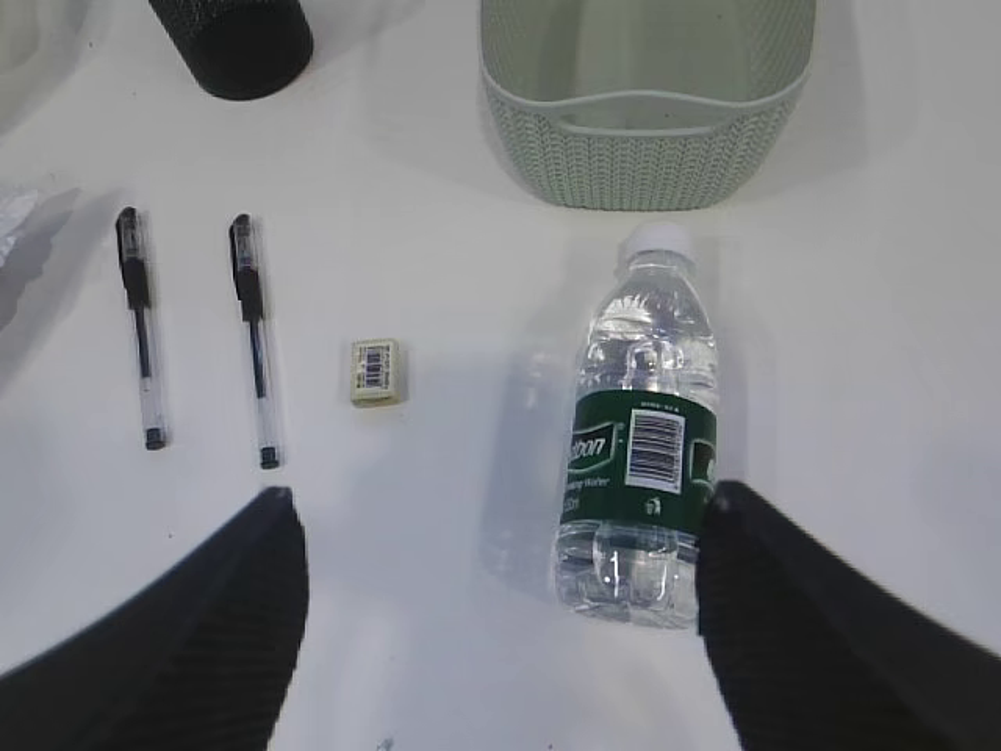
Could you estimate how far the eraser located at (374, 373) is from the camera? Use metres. The estimated depth of the eraser located at (374, 373) from the camera is 0.374 metres.
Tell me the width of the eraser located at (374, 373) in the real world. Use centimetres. The eraser located at (374, 373) is roughly 2.4 centimetres across.
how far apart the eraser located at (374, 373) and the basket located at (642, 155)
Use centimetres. The eraser located at (374, 373) and the basket located at (642, 155) are 16.3 centimetres apart.
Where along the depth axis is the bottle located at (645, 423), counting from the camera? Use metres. The distance between the lens and the bottle located at (645, 423) is 0.300 metres.
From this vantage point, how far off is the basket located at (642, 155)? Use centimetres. The basket located at (642, 155) appears at a camera distance of 35.5 centimetres.
